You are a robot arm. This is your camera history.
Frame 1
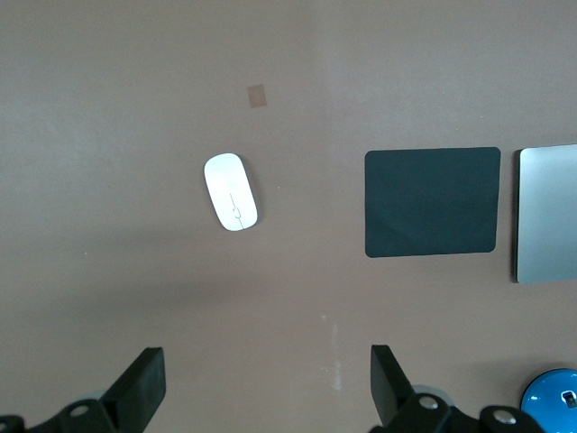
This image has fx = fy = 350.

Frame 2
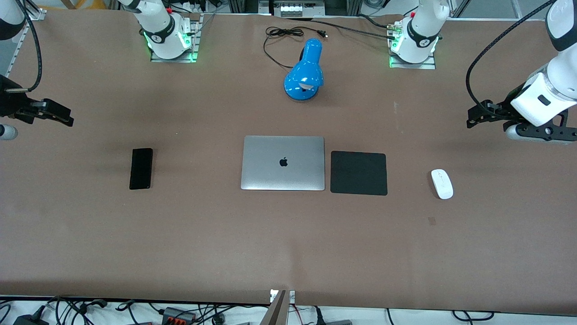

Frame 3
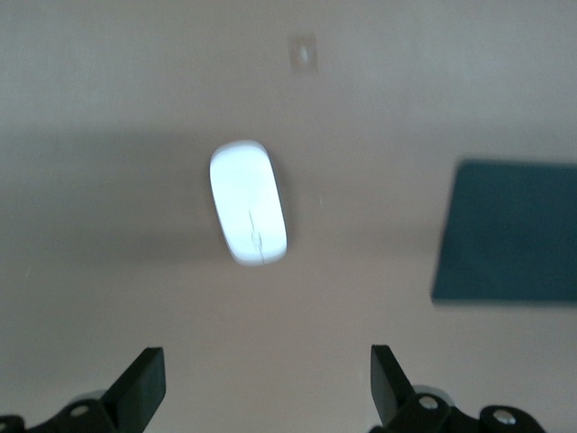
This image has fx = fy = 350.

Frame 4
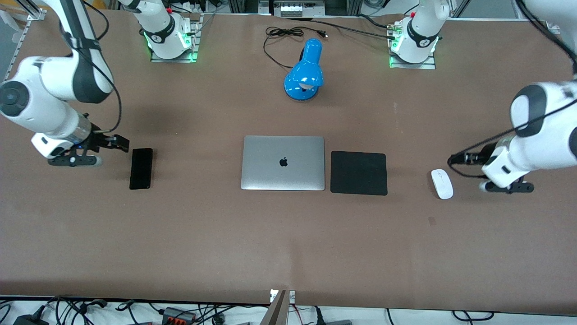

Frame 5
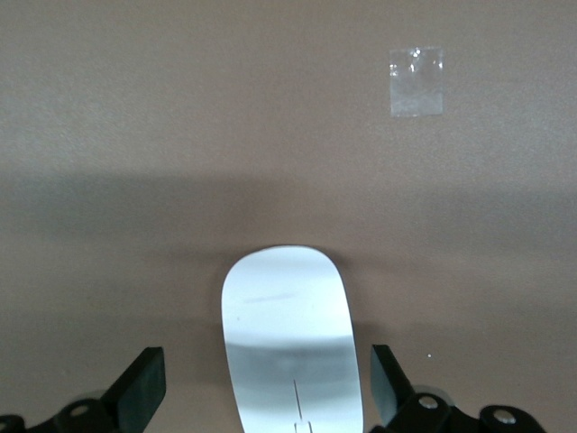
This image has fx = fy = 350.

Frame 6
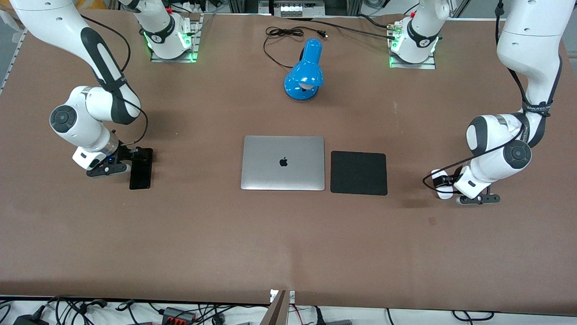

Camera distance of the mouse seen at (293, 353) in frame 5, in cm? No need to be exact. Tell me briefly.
The camera is 16 cm from the mouse seen at (293, 353) in frame 5.
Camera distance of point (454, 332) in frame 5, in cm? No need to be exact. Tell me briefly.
Roughly 17 cm.
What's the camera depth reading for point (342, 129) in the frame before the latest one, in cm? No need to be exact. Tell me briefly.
About 16 cm from the camera.
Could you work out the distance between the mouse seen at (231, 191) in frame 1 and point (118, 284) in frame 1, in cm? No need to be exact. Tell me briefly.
Somewhere around 23 cm.
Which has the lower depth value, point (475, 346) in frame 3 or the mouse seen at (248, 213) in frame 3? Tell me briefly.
The mouse seen at (248, 213) in frame 3 is closest.
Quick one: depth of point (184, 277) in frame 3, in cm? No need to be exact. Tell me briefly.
Around 36 cm.
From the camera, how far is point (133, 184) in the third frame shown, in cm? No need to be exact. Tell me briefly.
Maybe 33 cm.
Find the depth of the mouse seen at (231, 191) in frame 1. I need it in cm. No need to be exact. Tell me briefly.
The depth is 51 cm.
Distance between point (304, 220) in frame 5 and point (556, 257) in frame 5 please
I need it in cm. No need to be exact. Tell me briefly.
I'd say 12 cm.
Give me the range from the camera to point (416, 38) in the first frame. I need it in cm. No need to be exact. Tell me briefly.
Looks like 49 cm.
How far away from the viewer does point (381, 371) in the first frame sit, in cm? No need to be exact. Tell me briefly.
Somewhere near 13 cm.
